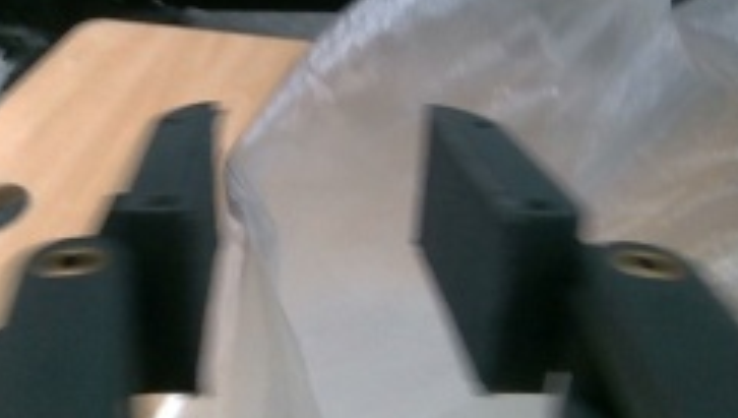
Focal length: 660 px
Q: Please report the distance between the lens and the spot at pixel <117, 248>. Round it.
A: Estimated at 8 cm.
